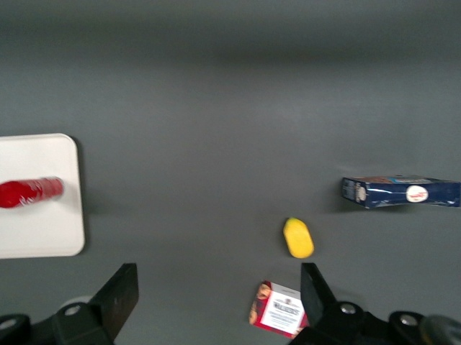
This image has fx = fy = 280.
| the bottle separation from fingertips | 45 cm |
